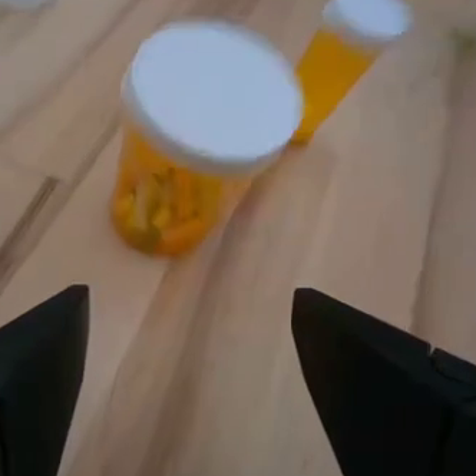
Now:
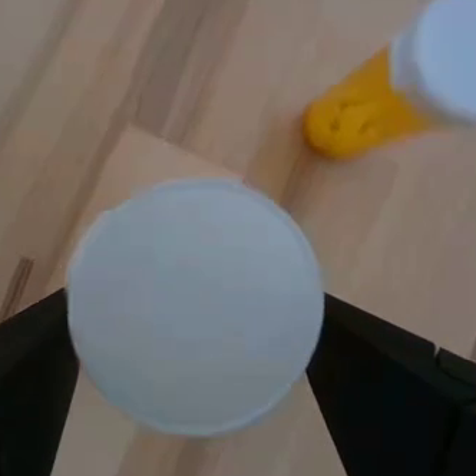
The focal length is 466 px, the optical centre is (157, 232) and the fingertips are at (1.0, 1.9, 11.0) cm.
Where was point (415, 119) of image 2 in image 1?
[346, 55]
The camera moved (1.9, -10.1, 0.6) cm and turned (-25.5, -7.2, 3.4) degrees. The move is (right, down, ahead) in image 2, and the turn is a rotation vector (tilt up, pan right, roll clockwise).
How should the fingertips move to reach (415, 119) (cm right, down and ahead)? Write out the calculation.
In image 1: (346, 55)
Lens distortion: small
Without the rotation = (346, 55) rotated by (25.5, 7.2, -3.4) degrees = (485, -308)
Shift in y = -308 - 119 = -427 px
Pixels from centre = -308 - 232 = -540 px
Depth = (focal length * move down - pixels from centre * move ahead) / shift = (466 * (-10.1) - (-540) * 0.6) / (-427) = (-4706.6 - (-324)) / (-427) = -4382.6 / (-427) = 10.3 cm
Right of the camera = (x - centre x) * depth / focal length = (415 - 157) * 10.3 / 466 = 5.7 cm
Down from the camera = (y - centre y) * depth / focal length = (119 - 232) * 10.3 / 466 = -2.5 cm
Offset = (right, down, depth) - fingertips = (5.7, -2.5, 10.3) - (1.0, 1.9, 11.0) = (4.7, -4.4, -0.7) cm
Is that point where the fingertips would close? no
